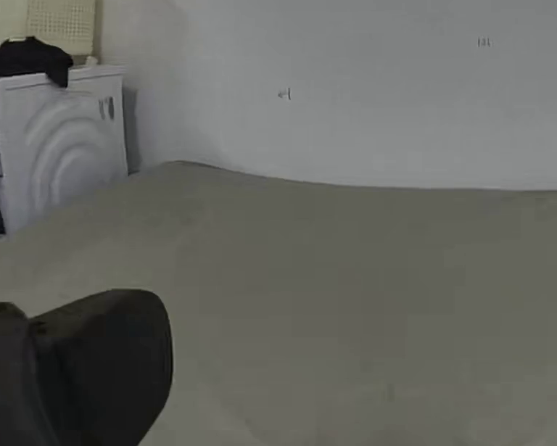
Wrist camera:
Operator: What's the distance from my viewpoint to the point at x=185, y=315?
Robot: Maybe 25.7 inches.
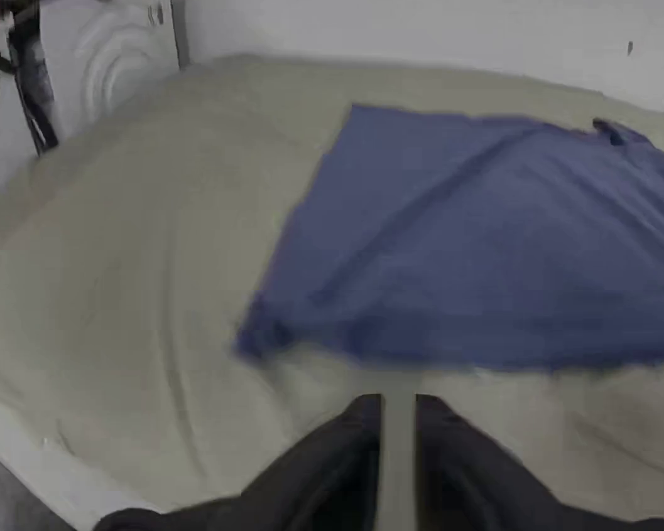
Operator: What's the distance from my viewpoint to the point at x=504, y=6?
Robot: Maybe 31.3 inches.
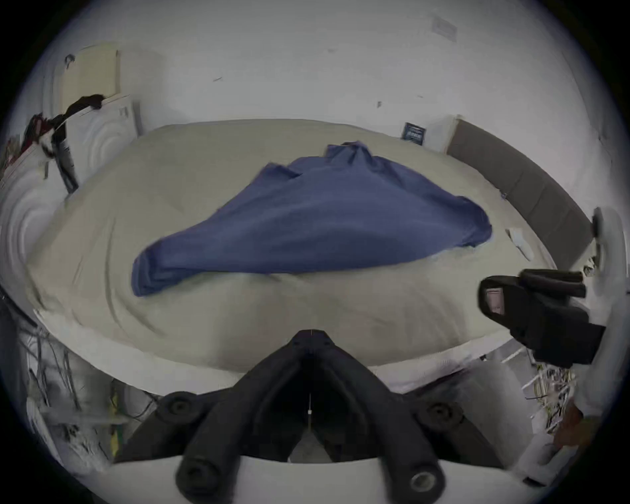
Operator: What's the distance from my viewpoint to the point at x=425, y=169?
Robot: Maybe 23.2 inches.
